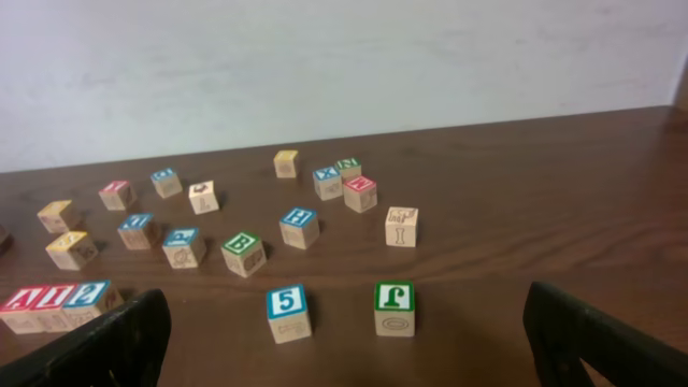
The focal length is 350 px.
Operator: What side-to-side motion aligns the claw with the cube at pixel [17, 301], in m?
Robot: left 0.288m
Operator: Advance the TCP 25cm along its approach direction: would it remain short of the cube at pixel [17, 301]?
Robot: no
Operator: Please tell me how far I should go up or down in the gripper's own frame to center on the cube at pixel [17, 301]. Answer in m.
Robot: down 0.145m
